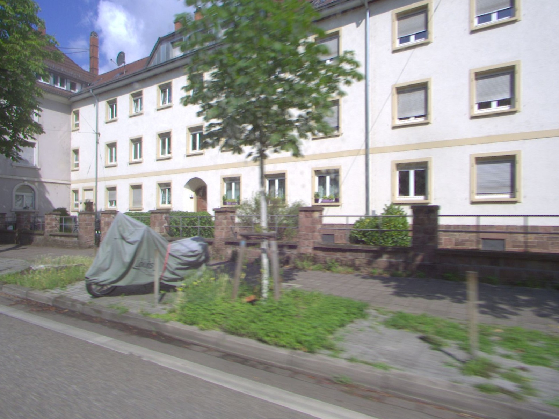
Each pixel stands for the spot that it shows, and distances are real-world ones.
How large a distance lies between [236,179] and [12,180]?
54.6 ft

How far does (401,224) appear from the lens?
1250cm

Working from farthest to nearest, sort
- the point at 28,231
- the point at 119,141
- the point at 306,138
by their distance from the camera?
the point at 119,141
the point at 28,231
the point at 306,138

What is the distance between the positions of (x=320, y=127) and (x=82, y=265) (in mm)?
6765

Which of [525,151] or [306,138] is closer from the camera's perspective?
[306,138]

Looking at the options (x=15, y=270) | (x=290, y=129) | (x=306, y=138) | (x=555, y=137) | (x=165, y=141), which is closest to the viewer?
(x=290, y=129)

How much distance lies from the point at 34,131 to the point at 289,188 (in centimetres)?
1164

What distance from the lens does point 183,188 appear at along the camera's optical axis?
66.2ft

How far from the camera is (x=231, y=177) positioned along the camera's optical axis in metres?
18.3

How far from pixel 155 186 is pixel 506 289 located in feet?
63.8

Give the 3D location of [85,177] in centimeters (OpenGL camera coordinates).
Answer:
(-1462, 231, -2564)

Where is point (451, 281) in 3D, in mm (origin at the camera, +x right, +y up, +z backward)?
(3660, -1473, -7334)

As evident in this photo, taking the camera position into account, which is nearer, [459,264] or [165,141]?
[459,264]

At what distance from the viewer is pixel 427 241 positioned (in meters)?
7.68

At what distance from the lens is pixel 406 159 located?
13723 mm

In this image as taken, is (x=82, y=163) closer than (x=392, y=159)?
No

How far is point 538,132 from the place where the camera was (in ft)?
38.0

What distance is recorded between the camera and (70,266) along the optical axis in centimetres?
754

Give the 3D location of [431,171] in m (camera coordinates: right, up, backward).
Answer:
(5.82, 1.38, -13.24)

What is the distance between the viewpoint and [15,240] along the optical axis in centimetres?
1813

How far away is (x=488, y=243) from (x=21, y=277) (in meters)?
13.9

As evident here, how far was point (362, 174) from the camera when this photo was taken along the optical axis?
576 inches

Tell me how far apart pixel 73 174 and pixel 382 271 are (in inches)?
1035
